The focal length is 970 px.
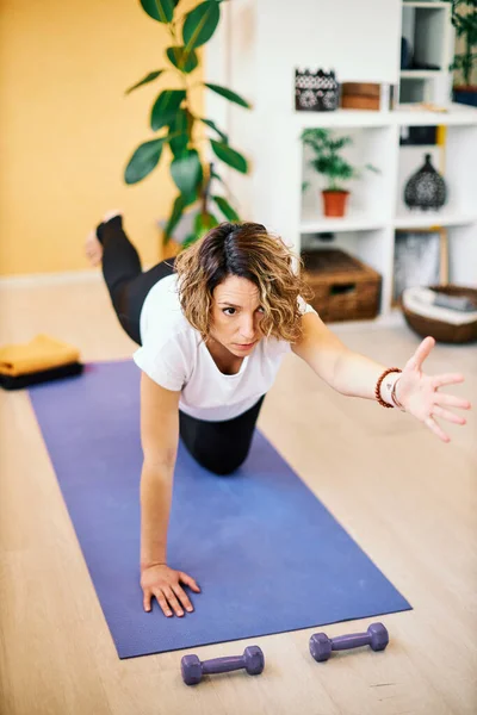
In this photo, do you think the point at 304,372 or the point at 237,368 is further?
the point at 304,372

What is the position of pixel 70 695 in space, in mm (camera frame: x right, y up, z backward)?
(-297, -598, -1711)

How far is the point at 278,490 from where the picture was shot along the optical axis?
2.47 m

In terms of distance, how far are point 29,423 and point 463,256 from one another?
1.77 metres

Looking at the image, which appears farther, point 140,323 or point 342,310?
point 342,310

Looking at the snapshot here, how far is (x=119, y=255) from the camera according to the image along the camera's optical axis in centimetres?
271

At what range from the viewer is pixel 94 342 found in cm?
357

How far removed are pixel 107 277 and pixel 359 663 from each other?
1.31m

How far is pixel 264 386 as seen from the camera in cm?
214

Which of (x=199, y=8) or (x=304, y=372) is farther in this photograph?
(x=304, y=372)

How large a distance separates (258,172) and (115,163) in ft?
1.66

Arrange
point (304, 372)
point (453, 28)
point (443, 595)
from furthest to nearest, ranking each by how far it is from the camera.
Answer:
1. point (304, 372)
2. point (443, 595)
3. point (453, 28)

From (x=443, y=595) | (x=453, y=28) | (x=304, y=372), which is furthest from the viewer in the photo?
(x=304, y=372)

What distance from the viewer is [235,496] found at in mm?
2438

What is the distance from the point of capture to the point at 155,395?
1.90 m

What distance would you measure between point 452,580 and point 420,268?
1859 mm

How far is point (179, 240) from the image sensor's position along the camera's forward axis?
13.2 ft

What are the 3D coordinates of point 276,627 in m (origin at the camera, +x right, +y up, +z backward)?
(0.07, -0.53, -1.91)

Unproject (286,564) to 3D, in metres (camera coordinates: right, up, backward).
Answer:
(0.11, -0.46, -2.13)

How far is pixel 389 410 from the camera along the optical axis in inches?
117

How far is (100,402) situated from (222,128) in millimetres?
945

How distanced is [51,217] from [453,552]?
1951 millimetres

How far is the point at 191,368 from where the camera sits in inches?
78.3
